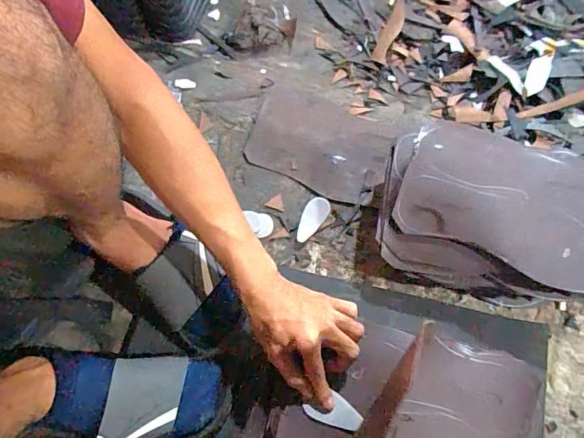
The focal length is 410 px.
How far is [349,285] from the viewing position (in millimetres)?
542

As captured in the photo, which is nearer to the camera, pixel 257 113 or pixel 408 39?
pixel 257 113

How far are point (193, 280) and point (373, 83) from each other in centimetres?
45.7

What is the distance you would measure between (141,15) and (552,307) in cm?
78.7

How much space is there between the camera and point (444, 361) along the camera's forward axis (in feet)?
1.46

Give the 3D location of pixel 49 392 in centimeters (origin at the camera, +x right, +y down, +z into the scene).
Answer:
(-23.6, 16.9, 41.0)

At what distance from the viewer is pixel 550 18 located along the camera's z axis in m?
0.68

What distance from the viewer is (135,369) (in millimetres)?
469

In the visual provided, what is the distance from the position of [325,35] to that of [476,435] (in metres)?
0.68

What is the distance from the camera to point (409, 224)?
19.33 inches

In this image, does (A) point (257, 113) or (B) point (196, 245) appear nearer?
(B) point (196, 245)

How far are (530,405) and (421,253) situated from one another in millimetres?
198

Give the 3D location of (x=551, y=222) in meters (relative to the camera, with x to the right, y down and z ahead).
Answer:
(0.306, 0.004, 0.465)

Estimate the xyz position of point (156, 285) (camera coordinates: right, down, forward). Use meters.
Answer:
(-0.163, 0.080, 0.498)

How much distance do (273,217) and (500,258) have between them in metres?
0.30

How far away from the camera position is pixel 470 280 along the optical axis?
483 millimetres

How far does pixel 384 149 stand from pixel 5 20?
50.3 cm

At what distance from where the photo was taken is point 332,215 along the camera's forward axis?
1.897 feet

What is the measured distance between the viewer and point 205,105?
2.145 feet

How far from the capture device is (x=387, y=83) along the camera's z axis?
27.79 inches

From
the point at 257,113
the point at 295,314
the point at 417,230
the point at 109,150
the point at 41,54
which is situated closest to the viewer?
the point at 41,54

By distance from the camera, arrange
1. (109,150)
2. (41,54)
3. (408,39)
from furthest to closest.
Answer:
(408,39), (109,150), (41,54)

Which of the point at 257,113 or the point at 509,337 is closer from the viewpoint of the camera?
the point at 509,337
